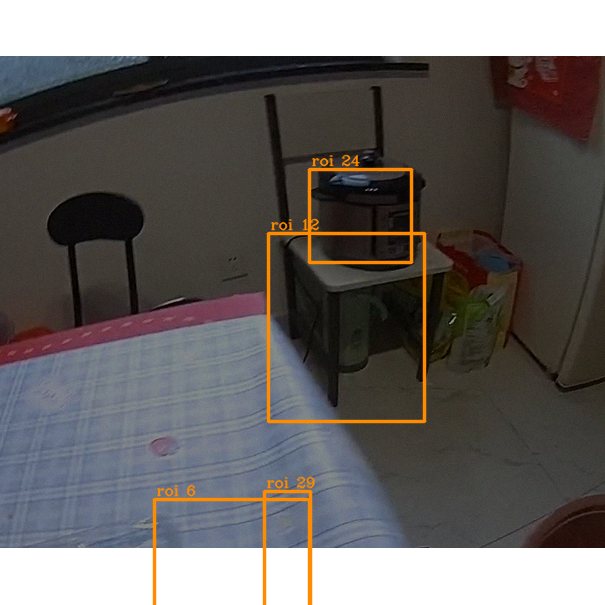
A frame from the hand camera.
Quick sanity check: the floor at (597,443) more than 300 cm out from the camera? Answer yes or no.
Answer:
no
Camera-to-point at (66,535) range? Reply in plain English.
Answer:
It's about 33 cm away.
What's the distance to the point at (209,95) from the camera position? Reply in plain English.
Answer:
About 124 cm from the camera.
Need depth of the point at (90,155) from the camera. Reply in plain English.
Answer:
Around 119 cm.
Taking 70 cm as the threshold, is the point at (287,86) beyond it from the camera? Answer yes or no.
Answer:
yes
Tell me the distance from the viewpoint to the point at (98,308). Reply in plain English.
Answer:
Maybe 139 cm.
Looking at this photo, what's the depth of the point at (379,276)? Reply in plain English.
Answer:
Roughly 123 cm from the viewpoint.
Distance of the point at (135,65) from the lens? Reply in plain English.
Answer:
The point at (135,65) sits about 122 cm away.
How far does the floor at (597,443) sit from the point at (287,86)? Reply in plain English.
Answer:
approx 138 cm
